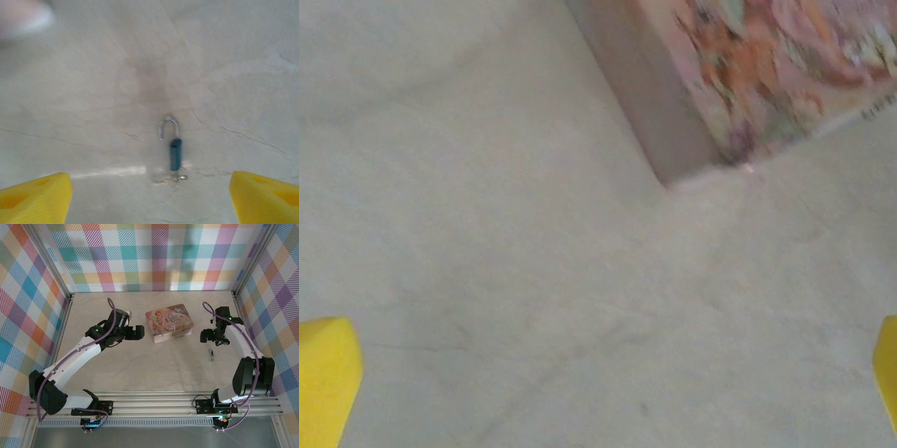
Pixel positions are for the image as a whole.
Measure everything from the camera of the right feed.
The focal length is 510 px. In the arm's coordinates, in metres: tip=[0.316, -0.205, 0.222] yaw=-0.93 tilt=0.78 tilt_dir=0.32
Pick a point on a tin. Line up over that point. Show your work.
Tin: at (777, 32)
Spot straight below the gripper: (504, 312)
Offset right in the picture ~ 0.124 m
Offset up in the picture ~ 0.142 m
Picture right, in the arm's axes = (cos(yaw), sin(yaw)) = (cos(-0.93), sin(-0.93)) = (0.598, -0.802)
Picture up, in the arm's axes = (-sin(yaw), cos(yaw)) = (0.802, 0.598)
Move = offset right * picture right + offset up * picture up = 0.124 * (0.598, -0.802) + 0.142 * (0.802, 0.598) = (0.188, -0.015) m
Target = tip + move = (0.316, -0.205) + (0.188, -0.015) = (0.504, -0.220) m
Distance to move = sqrt(0.188**2 + (-0.015)**2) = 0.189 m
Lined up before the move (within 0.02 m)? 0.189 >= 0.02, so no
